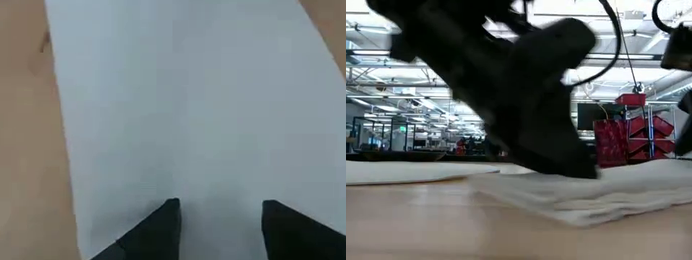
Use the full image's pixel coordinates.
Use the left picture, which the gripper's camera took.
<question>The napkin at pixel (209, 103) closer than 27 mm to the fingertips? (Y/N)</question>
<answer>N</answer>
